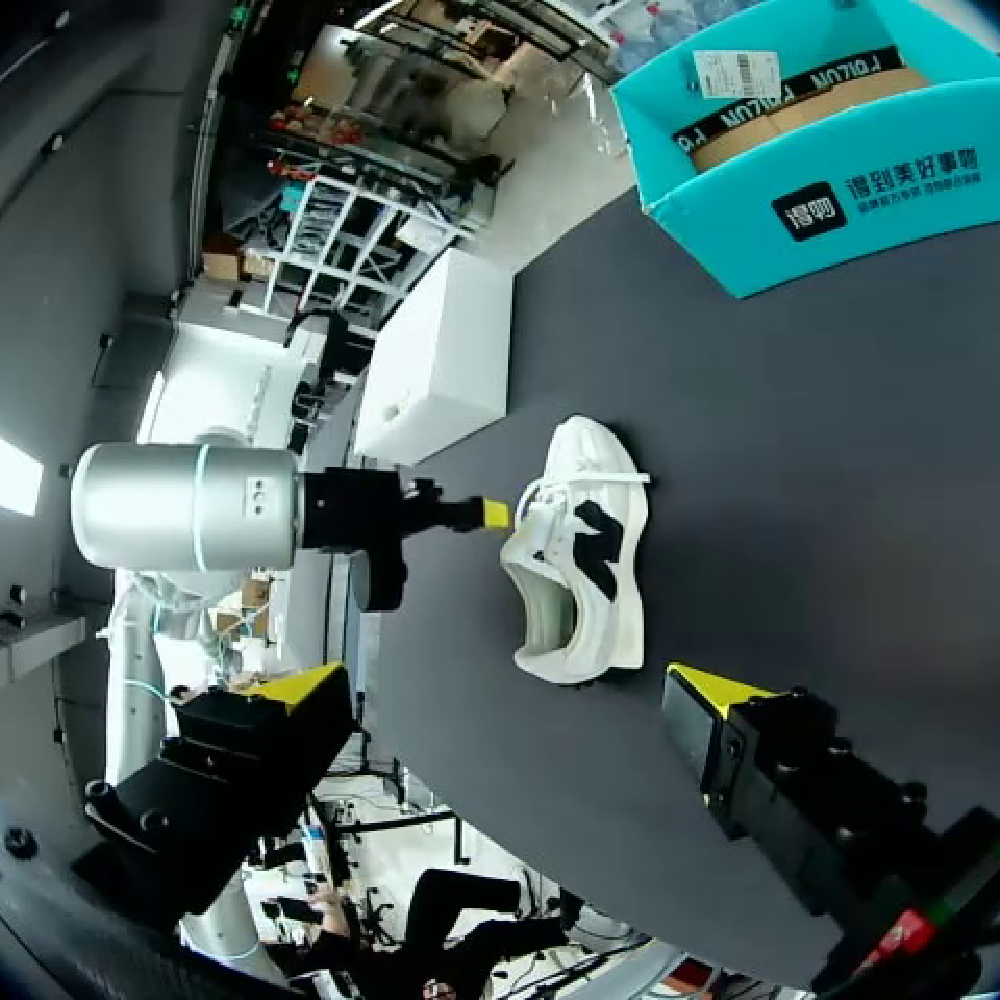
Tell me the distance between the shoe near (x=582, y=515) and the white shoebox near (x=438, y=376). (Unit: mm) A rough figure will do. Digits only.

334

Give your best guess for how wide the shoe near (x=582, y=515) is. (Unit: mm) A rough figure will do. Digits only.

132

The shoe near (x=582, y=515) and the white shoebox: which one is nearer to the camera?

shoe

